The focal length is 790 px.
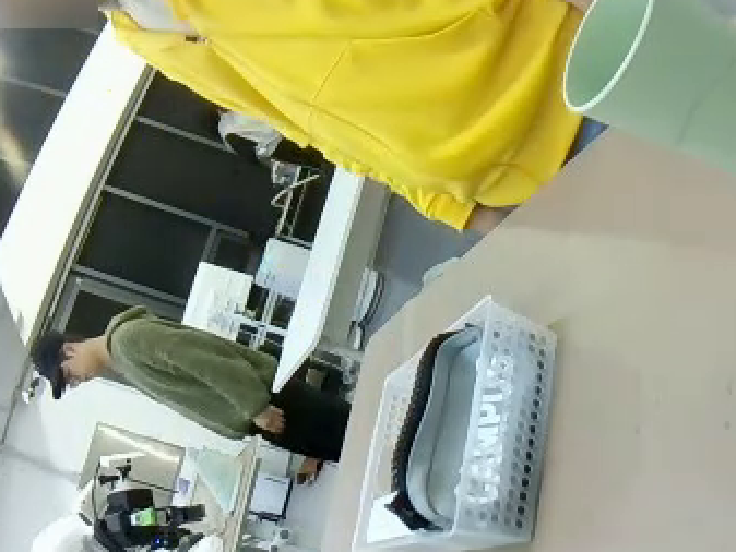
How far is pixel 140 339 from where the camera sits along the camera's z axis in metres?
2.487

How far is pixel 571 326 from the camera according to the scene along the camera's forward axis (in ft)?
2.192

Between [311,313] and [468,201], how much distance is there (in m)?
1.353

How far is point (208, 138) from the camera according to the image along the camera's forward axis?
6785mm

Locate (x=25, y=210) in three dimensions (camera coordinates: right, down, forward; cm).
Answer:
(-299.6, -61.2, 641.6)

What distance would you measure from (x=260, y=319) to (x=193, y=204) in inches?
75.10

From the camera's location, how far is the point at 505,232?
0.898m

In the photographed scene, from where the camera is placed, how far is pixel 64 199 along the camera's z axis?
6492 mm

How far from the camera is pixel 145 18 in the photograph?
0.869 m

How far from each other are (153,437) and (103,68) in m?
3.193

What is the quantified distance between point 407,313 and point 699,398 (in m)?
0.775

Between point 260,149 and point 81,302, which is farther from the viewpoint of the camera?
point 81,302

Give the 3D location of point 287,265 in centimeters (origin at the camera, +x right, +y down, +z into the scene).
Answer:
(-58.0, -8.2, 560.7)

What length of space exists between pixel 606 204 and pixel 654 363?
0.197 metres

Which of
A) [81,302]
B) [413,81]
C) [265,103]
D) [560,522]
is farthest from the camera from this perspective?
[81,302]

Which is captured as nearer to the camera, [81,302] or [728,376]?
[728,376]

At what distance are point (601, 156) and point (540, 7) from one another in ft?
0.688

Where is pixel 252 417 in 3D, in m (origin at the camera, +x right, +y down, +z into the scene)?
(-0.390, 0.465, 2.562)

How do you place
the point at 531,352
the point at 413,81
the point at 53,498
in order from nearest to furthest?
1. the point at 531,352
2. the point at 413,81
3. the point at 53,498

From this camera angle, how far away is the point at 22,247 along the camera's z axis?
6.379 m

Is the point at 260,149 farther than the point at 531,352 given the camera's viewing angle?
Yes

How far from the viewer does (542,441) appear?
0.638m

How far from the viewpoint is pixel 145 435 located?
6208 mm
